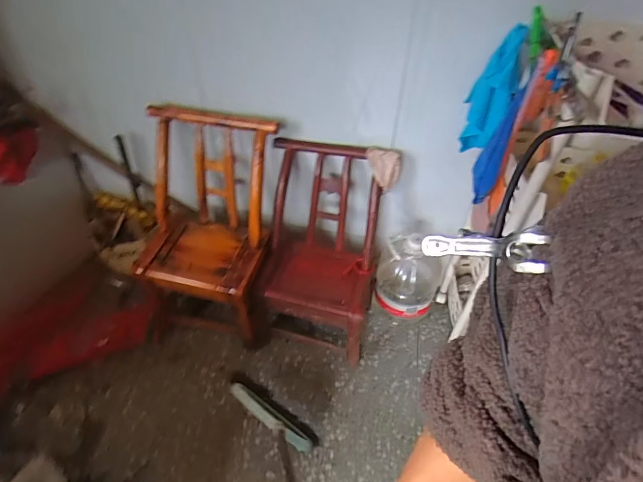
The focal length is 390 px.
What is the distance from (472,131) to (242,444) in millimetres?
1155

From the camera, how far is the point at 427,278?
52.10 inches

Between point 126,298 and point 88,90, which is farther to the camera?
point 126,298

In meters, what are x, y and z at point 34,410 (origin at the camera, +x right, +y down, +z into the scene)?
(-0.966, 0.569, 1.319)

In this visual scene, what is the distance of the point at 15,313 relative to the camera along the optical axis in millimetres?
1455

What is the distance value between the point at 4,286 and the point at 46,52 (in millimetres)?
835

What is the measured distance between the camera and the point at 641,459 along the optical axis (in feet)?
0.477

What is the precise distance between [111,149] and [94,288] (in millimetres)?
585

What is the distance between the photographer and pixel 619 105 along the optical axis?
2.628 feet

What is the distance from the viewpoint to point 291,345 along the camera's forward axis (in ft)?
4.741

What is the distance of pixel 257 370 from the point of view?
1.419m

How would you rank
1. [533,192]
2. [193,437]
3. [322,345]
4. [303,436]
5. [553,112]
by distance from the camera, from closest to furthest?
[553,112], [533,192], [303,436], [193,437], [322,345]

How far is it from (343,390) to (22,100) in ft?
4.939

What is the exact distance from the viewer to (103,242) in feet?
4.904

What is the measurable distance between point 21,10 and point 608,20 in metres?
1.487

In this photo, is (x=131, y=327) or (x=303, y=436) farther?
(x=131, y=327)

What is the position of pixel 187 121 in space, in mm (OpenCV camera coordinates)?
(-412, -369, 1209)

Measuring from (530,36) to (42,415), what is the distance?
178.5 centimetres

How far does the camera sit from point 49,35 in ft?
3.901

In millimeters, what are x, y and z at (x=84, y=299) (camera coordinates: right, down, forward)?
(-968, 240, 1601)

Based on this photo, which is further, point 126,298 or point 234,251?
point 126,298

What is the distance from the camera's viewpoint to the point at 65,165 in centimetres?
145.4

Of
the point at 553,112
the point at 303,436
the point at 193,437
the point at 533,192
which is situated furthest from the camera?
the point at 193,437
